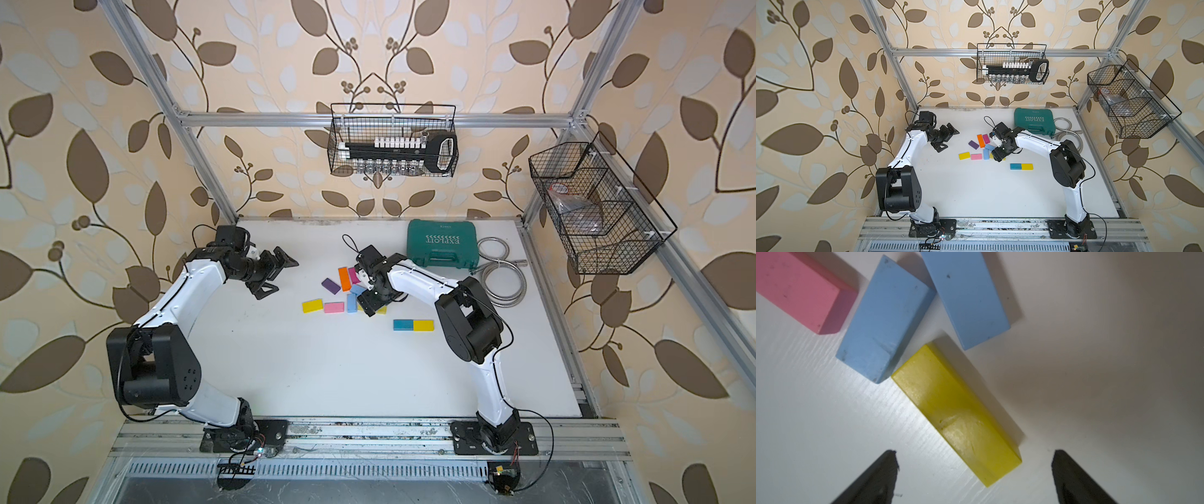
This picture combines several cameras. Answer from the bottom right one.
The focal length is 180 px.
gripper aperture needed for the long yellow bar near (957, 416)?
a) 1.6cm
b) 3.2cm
b) 3.2cm
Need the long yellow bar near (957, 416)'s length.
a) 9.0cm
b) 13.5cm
a) 9.0cm
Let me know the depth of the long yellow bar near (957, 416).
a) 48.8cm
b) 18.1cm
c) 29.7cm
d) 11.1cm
d) 11.1cm
